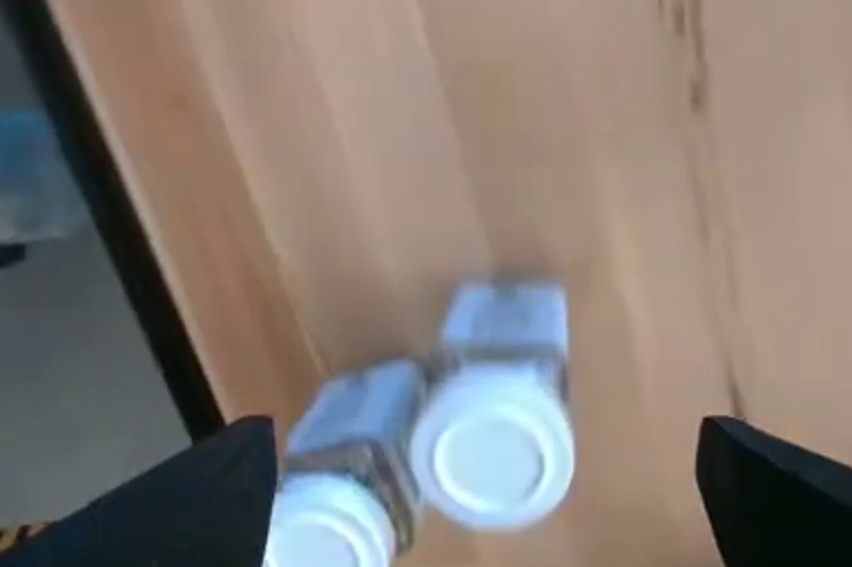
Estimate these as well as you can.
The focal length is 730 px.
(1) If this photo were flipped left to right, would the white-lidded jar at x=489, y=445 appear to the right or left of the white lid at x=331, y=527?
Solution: left
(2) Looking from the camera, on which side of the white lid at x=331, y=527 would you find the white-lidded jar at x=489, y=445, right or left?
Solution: right
